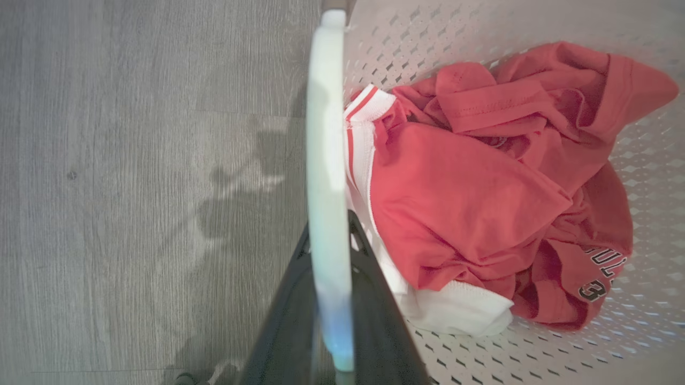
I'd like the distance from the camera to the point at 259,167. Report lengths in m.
roughly 0.322 meters
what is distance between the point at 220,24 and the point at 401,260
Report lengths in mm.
roughly 334 millimeters
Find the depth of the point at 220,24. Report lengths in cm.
roughly 30.8 centimeters
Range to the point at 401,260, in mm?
roughly 170 millimeters
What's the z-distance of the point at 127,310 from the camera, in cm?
roughly 30.2 centimeters
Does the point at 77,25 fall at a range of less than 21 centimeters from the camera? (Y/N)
N
